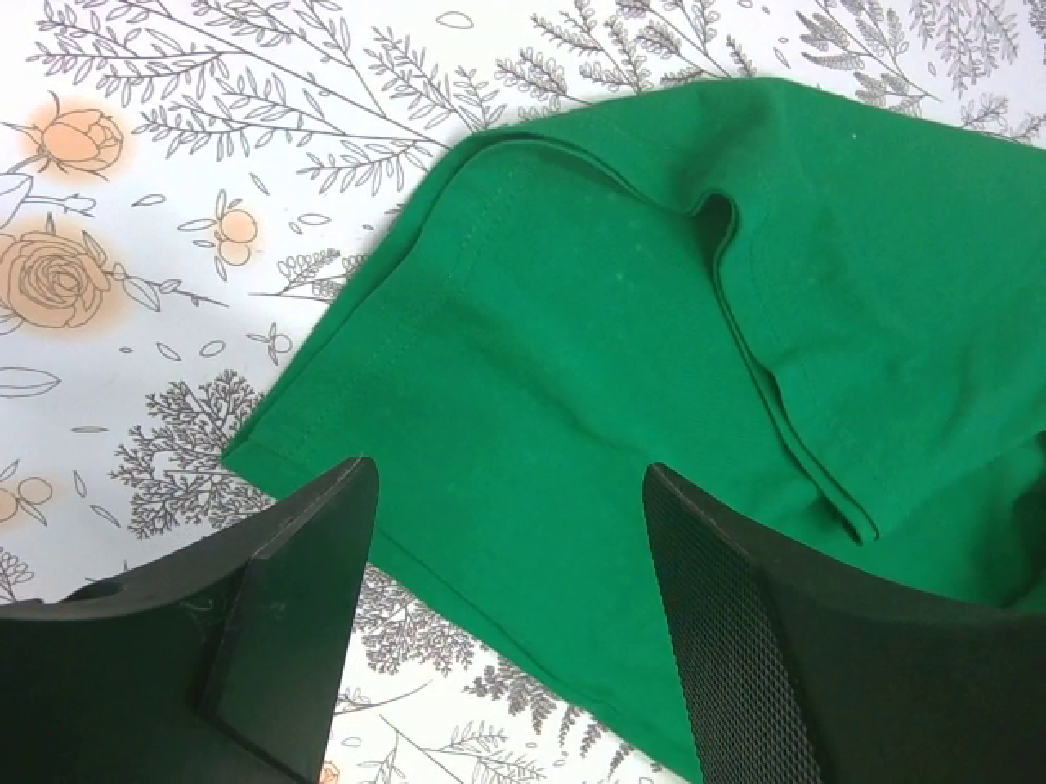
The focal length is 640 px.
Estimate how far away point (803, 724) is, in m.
0.067
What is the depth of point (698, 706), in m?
0.103
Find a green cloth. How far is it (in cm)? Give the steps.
Pixel: (764, 286)
Edge pixels: (525, 669), (904, 118)
Span in the image = sqrt((904 - 525)^2 + (669 - 118)^2) = 669 px
Actual span ≈ 25.8 cm
Depth = focal length * actual span / span in the image = 640 * 25.8 / 669 = 24.7 cm
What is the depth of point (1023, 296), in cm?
28.0
